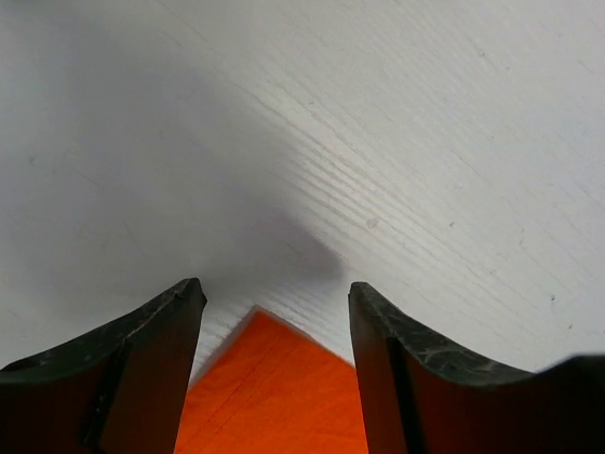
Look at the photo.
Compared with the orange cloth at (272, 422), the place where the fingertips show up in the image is higher.
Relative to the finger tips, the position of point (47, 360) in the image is lower.
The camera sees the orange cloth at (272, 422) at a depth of 0.175 m.
